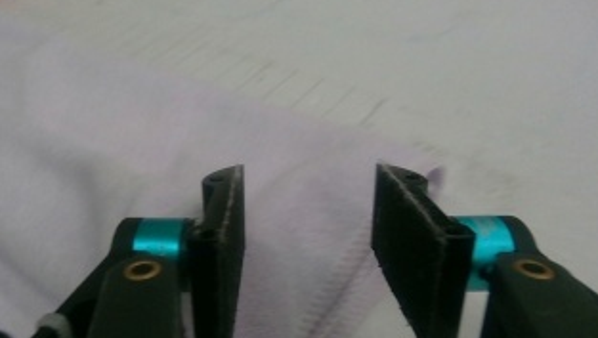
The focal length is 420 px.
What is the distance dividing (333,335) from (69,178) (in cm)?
14.8

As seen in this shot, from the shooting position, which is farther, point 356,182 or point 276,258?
point 356,182

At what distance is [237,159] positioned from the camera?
211 millimetres

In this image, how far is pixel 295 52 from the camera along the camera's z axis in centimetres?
28.8

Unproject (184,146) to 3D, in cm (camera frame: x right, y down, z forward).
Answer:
(-6.3, -1.2, 22.3)

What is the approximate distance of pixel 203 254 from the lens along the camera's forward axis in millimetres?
73

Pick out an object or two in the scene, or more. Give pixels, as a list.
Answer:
- towel [35,147]

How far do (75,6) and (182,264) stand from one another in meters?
0.403

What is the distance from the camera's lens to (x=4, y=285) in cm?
16.6

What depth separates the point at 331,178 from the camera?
178 mm

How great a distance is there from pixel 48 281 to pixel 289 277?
0.335ft

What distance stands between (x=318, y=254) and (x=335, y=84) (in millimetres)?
140

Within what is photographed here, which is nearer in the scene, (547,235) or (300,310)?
(300,310)

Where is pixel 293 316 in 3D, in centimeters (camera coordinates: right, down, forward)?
(-0.2, 4.4, 12.4)

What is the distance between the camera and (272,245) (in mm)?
157

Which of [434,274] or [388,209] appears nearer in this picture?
[434,274]

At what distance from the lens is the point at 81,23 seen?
1.165 feet

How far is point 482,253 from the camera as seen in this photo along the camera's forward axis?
2.98 inches
